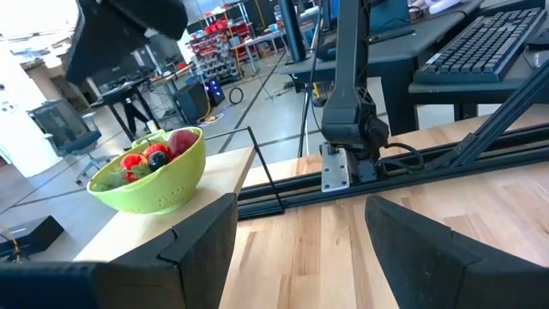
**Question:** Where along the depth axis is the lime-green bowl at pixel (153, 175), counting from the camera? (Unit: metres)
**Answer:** Close to 0.293 metres.

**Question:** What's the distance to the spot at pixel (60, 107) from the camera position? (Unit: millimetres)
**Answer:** Roughly 3628 millimetres from the viewpoint.

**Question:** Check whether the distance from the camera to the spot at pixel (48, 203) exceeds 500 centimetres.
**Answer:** No

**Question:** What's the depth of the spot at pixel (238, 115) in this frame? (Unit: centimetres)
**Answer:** It's about 398.8 centimetres away.

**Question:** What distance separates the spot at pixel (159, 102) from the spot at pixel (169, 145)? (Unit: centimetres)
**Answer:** Just about 414.8 centimetres.

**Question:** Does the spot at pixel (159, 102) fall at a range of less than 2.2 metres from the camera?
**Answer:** No

